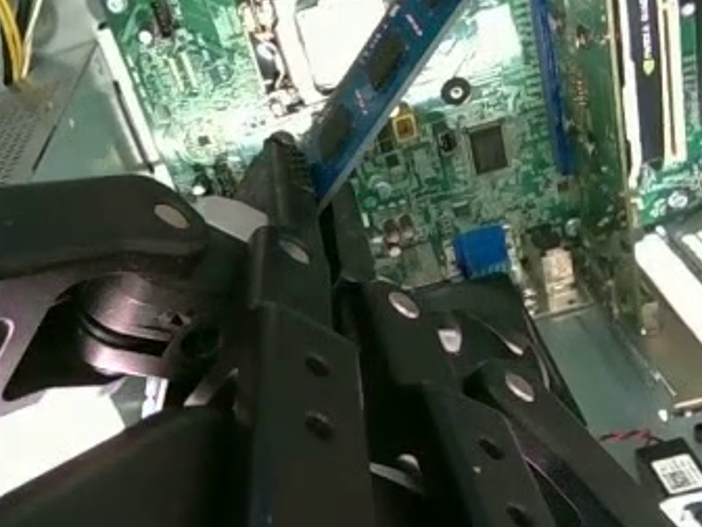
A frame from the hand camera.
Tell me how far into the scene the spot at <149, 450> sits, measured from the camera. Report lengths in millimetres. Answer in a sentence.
The spot at <149, 450> has a depth from the camera of 80 mm.
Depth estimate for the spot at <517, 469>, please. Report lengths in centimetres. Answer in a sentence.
The depth of the spot at <517, 469> is 9.8 cm.
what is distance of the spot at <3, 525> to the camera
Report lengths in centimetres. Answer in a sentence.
In camera coordinates, the spot at <3, 525> has a depth of 6.4 cm.
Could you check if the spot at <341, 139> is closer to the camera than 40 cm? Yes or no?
Yes.
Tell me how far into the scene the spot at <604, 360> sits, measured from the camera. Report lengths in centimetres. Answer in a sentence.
The spot at <604, 360> has a depth from the camera of 32.9 cm.
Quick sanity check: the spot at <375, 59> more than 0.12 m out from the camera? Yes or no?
Yes.
